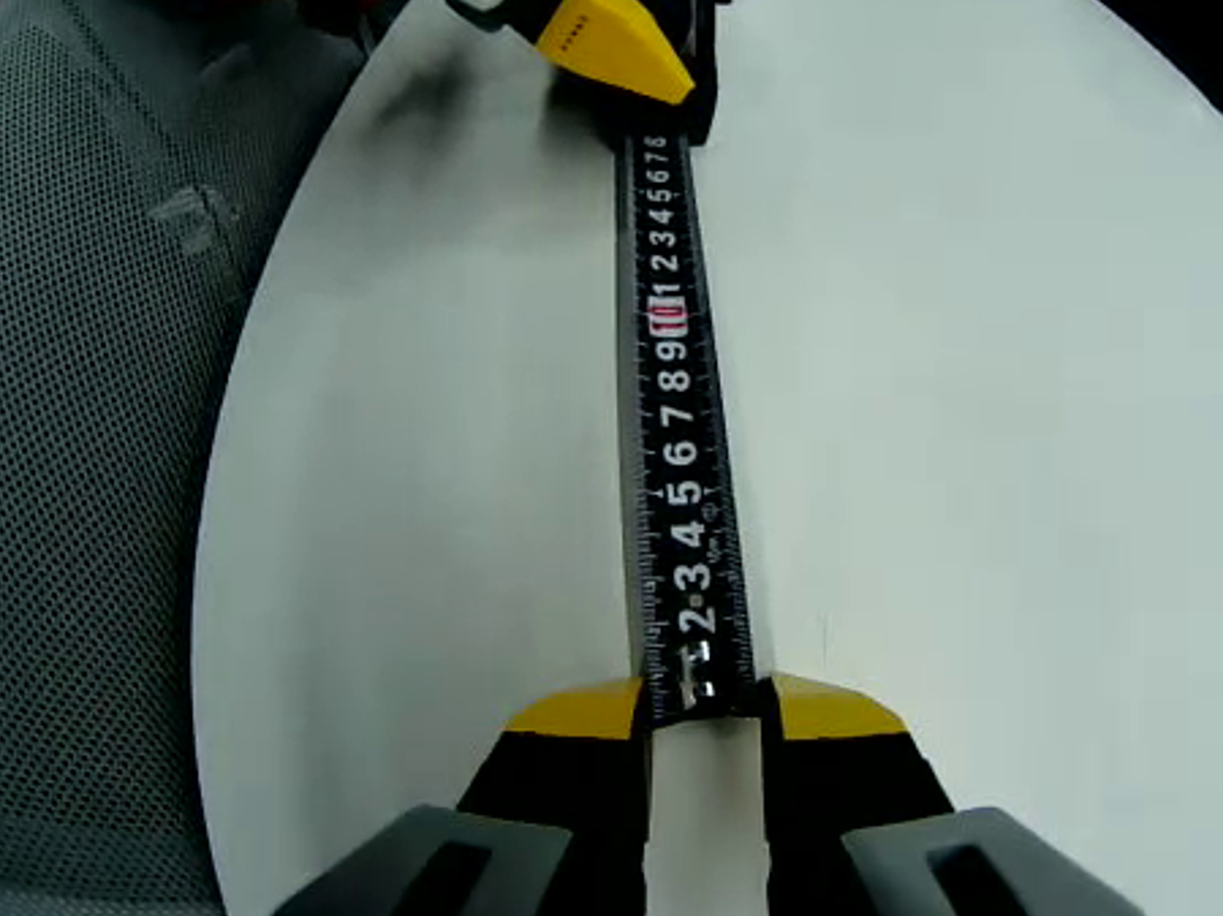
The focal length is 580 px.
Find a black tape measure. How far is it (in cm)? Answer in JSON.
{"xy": [686, 564], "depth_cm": 12.6}
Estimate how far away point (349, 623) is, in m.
0.130
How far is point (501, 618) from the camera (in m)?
0.132
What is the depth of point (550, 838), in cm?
5.6
